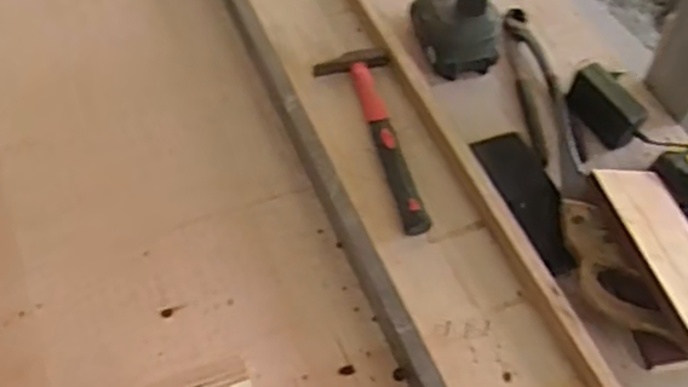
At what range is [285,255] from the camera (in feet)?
2.46

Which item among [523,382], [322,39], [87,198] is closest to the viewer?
[523,382]

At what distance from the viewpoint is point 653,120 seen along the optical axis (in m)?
0.91

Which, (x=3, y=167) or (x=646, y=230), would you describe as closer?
(x=646, y=230)

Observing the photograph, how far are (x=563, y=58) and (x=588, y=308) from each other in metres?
0.34

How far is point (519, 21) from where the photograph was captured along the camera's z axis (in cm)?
96.2

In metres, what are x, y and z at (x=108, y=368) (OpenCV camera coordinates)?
(-0.201, 0.149, 0.667)

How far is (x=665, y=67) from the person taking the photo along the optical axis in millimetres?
896

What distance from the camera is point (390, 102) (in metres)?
0.85

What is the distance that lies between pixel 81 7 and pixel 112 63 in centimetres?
9.8

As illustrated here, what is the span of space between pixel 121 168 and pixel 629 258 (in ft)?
1.67

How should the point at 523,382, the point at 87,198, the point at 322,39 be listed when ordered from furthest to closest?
the point at 322,39 > the point at 87,198 > the point at 523,382

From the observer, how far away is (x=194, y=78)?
884 millimetres

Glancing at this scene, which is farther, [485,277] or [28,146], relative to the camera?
[28,146]

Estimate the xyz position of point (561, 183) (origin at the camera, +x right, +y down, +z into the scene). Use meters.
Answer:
(0.217, -0.010, 0.784)

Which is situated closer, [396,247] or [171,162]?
[396,247]

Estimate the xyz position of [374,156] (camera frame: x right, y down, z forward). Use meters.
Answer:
(0.031, -0.038, 0.801)

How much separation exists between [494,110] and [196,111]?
1.085ft

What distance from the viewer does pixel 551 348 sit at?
2.258 ft

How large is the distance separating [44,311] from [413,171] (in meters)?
0.37

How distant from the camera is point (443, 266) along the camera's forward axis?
0.73 m

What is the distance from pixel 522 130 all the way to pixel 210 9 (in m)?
0.39

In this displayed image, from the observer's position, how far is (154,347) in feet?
2.25
